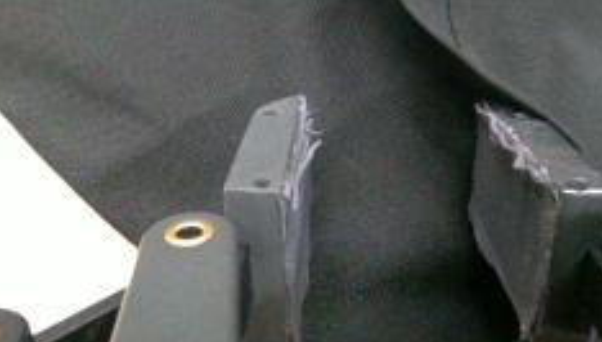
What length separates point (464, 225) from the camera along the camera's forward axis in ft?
0.397

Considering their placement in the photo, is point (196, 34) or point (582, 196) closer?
point (582, 196)

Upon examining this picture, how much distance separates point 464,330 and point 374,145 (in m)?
0.044

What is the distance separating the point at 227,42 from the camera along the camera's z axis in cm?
13.1

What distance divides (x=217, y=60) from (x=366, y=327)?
0.220ft

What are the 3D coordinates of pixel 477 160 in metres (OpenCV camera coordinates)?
(0.037, -0.002, 0.116)

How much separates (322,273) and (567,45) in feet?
0.289

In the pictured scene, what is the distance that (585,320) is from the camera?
80 mm

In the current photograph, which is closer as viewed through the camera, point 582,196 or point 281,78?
point 582,196

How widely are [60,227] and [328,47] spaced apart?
72 mm

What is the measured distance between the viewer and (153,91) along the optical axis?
120 millimetres

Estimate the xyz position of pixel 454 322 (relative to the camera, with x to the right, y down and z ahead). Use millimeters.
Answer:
(32, 32, 117)

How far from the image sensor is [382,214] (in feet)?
0.389

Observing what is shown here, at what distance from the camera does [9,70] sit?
112 millimetres

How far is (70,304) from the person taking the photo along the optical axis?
0.119 meters

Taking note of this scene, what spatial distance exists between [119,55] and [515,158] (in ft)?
0.274

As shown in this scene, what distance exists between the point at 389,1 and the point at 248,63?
4.1 cm

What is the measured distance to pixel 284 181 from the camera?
0.260 feet

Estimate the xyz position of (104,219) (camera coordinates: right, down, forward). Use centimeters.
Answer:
(-3.7, 0.9, 10.8)

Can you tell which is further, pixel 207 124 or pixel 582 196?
pixel 207 124

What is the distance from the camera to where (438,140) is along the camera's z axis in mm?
130
